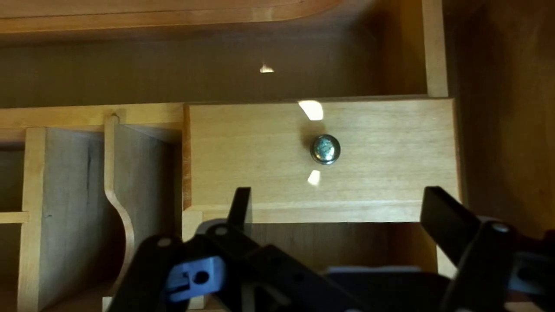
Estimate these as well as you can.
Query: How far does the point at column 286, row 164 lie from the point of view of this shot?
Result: Estimated at 254 mm.
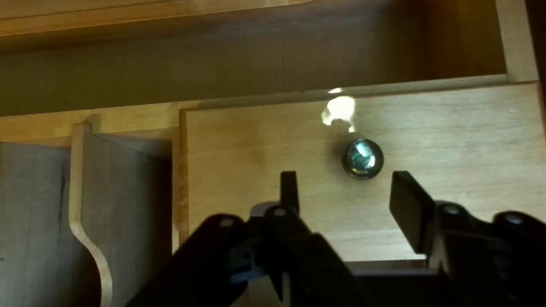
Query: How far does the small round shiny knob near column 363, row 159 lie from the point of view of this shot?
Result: Estimated at 182 mm.
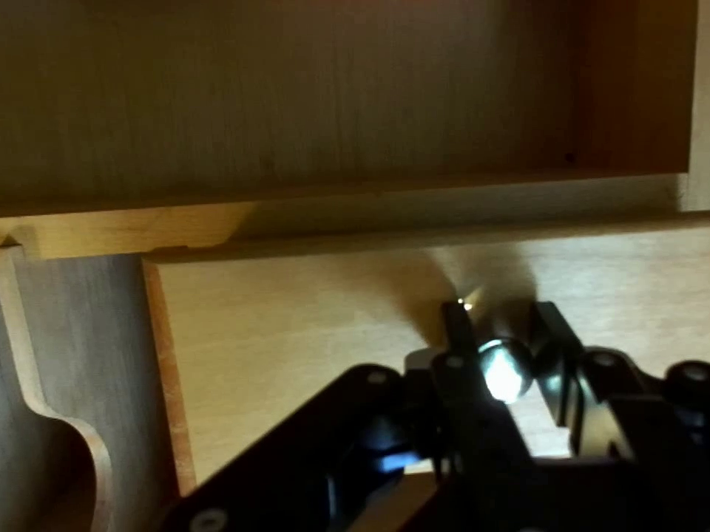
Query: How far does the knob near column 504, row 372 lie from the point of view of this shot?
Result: Estimated at 162 mm.
